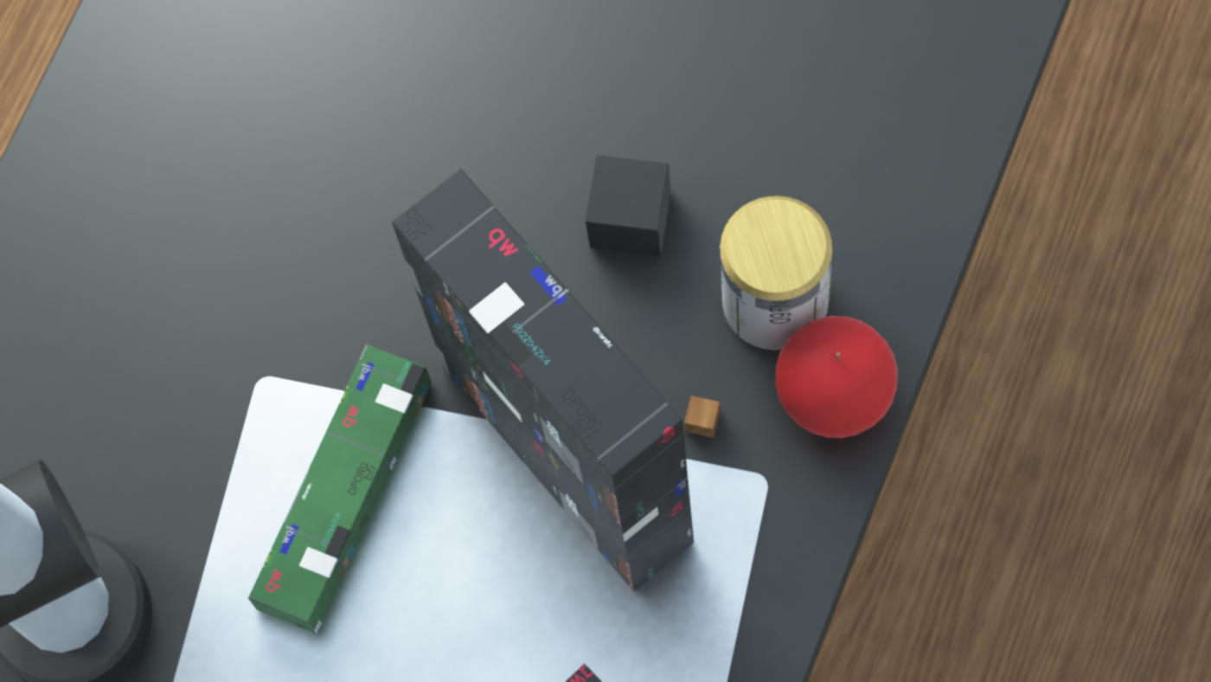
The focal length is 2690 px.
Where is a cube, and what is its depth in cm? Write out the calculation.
Pixel: (628, 205)
Edge pixels: (622, 251), (634, 159)
Size in pixels = √((634 − 622)² + (251 − 159)²) = 93 px
Physical size ≈ 6.6 cm
Depth = focal length × physical size / size in pixels = 2690 × 6.6 / 93 = 190.9 cm
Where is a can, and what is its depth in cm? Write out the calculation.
Pixel: (774, 270)
Edge pixels: (721, 273), (829, 273)
Size in pixels = 829 − 721 = 108 px
Physical size ≈ 7.1 cm
Depth = focal length × physical size / size in pixels = 2690 × 7.1 / 108 = 176.8 cm
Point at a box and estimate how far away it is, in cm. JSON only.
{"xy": [549, 379], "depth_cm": 157.5}
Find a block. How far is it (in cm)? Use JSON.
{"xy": [701, 416], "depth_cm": 183.7}
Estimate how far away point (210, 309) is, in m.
1.904
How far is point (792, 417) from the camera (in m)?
1.816
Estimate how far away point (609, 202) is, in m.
1.859
